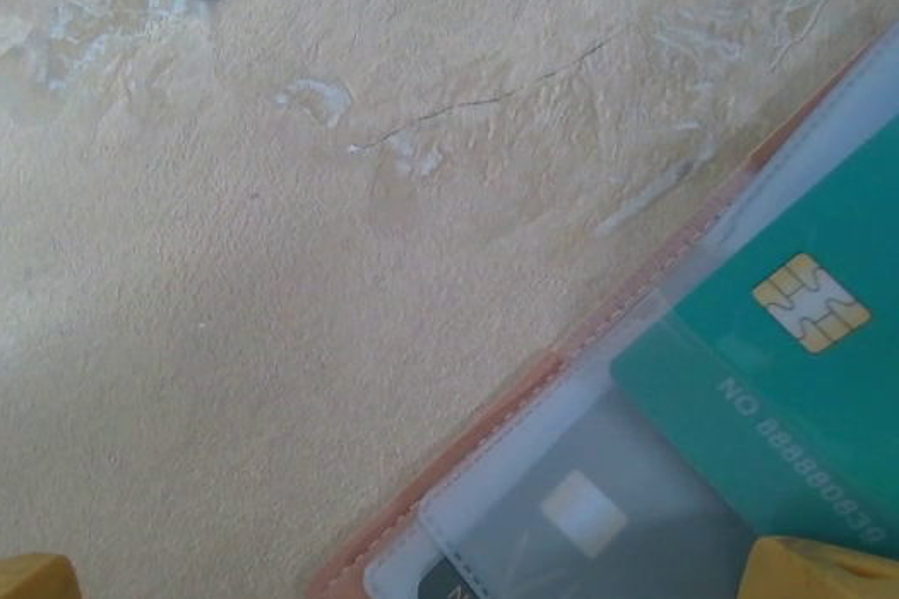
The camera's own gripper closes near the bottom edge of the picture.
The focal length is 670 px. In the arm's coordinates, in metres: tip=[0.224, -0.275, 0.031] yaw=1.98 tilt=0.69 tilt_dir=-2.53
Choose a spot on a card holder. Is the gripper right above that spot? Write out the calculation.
Card holder: pixel (343, 596)
Going straight down, the gripper lands at: (417, 564)
Offset right in the picture ≈ -0.013 m
Offset up in the picture ≈ -0.007 m
Picture right, in the arm's axes = (cos(yaw), sin(yaw)) = (cos(1.98), sin(1.98)) = (-0.398, 0.917)
Picture up, in the arm's axes = (-sin(yaw), cos(yaw)) = (-0.917, -0.398)
Move = offset right × picture right + offset up × picture up = -0.013 × (-0.398, 0.917) + (-0.007) × (-0.917, -0.398) = (0.012, -0.009) m
New position = tip + move = (0.224, -0.275) + (0.012, -0.009) = (0.236, -0.284) m
Length of the move = √(0.012² + (-0.009)²) = 0.015 m
Lined up (within 0.02 m)? 0.015 < 0.02, so yes
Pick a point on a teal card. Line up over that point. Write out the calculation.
Teal card: pixel (819, 353)
Going straight down, the gripper lands at: (417, 564)
Offset right in the picture ≈ 0.055 m
Offset up in the picture ≈ 0.029 m
Picture right, in the arm's axes = (cos(yaw), sin(yaw)) = (cos(1.98), sin(1.98)) = (-0.398, 0.917)
Picture up, in the arm's axes = (-sin(yaw), cos(yaw)) = (-0.917, -0.398)
Move = offset right × picture right + offset up × picture up = 0.055 × (-0.398, 0.917) + 0.029 × (-0.917, -0.398) = (-0.048, 0.039) m
New position = tip + move = (0.224, -0.275) + (-0.048, 0.039) = (0.176, -0.236) m
Length of the move = √((-0.048)² + 0.039²) = 0.062 m
Lined up already (within 0.02 m)? 0.062 ≥ 0.02, so no
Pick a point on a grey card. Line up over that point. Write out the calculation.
Grey card: pixel (631, 558)
Going straight down, the gripper lands at: (417, 564)
Offset right in the picture ≈ 0.032 m
Offset up in the picture ≈ 0.001 m
Picture right, in the arm's axes = (cos(yaw), sin(yaw)) = (cos(1.98), sin(1.98)) = (-0.398, 0.917)
Picture up, in the arm's axes = (-sin(yaw), cos(yaw)) = (-0.917, -0.398)
Move = offset right × picture right + offset up × picture up = 0.032 × (-0.398, 0.917) + 0.001 × (-0.917, -0.398) = (-0.014, 0.029) m
New position = tip + move = (0.224, -0.275) + (-0.014, 0.029) = (0.210, -0.246) m
Length of the move = √((-0.014)² + 0.029²) = 0.032 m
Lined up already (within 0.02 m)? 0.032 ≥ 0.02, so no
